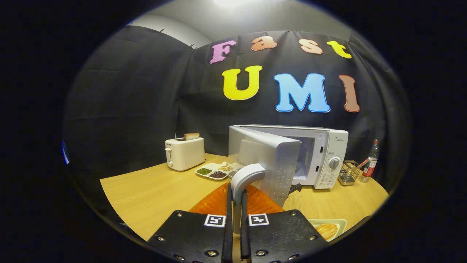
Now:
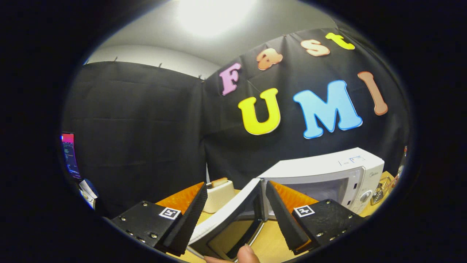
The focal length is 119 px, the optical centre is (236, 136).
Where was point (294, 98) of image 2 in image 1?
[275, 77]
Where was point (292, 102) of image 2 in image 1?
[272, 80]
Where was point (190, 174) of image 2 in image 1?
[160, 129]
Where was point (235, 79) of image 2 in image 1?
[226, 52]
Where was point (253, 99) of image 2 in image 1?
[238, 70]
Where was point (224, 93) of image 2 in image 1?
[211, 62]
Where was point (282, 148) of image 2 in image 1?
[253, 115]
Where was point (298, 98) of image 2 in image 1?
[278, 78]
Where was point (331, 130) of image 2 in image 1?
[300, 108]
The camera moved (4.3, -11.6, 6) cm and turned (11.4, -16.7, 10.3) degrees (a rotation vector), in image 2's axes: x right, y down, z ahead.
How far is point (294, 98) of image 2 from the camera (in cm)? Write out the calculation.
Same point in image 1: (275, 77)
Lens distortion: too large to triangulate
Depth ≈ 58.3 cm
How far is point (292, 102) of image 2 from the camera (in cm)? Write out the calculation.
Same point in image 1: (272, 80)
Lens distortion: too large to triangulate
Depth ≈ 59.5 cm
